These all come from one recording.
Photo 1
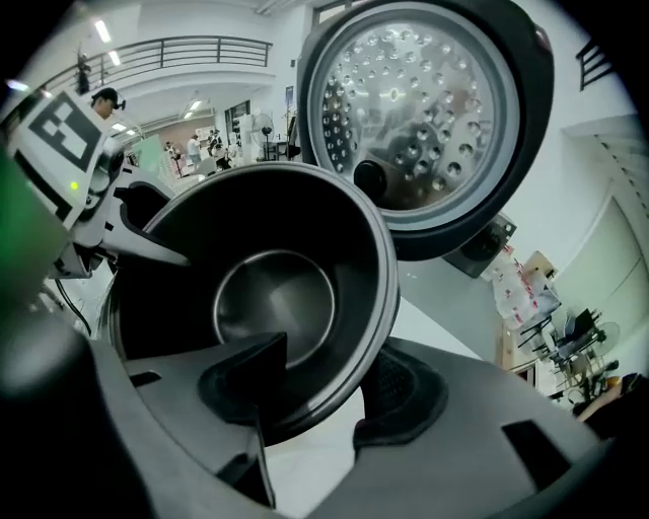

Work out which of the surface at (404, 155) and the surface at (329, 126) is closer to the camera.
the surface at (404, 155)

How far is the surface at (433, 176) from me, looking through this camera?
10.6cm

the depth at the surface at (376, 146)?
13.5cm

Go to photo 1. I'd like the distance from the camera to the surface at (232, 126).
382.8cm

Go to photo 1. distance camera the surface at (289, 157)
334.5cm

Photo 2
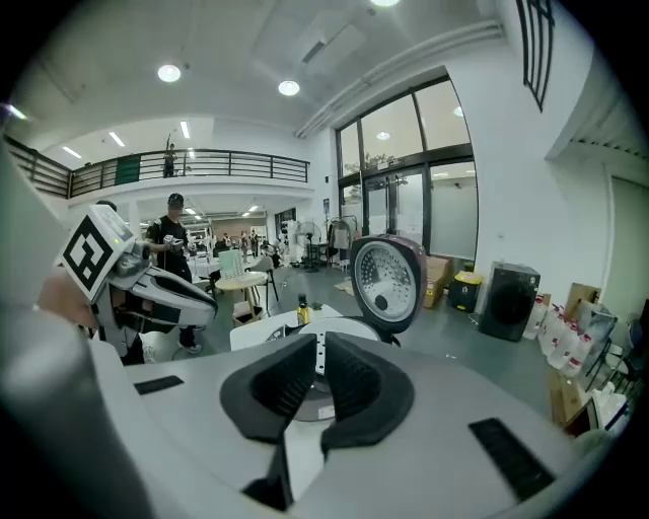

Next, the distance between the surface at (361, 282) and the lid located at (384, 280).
10.9cm

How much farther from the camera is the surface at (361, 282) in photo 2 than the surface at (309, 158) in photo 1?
29.5cm

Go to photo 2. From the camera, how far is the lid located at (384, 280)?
40.6cm

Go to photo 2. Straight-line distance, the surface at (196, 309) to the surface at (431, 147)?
379.7cm

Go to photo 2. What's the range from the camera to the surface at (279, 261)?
577.3cm

